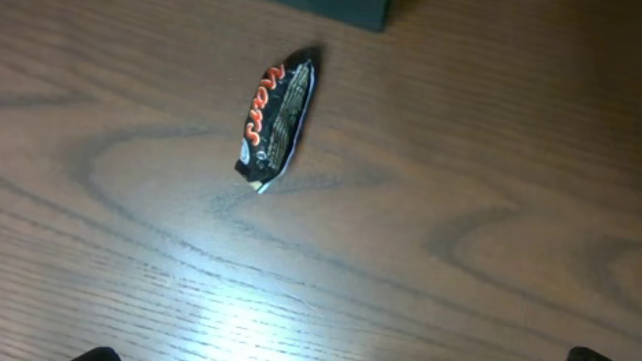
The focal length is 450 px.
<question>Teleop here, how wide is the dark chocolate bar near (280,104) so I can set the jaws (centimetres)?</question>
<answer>roughly 3.2 centimetres</answer>
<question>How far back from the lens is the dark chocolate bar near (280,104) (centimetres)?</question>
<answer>About 24.8 centimetres.</answer>
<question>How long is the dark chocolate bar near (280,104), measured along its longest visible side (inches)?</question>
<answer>close to 3.4 inches</answer>
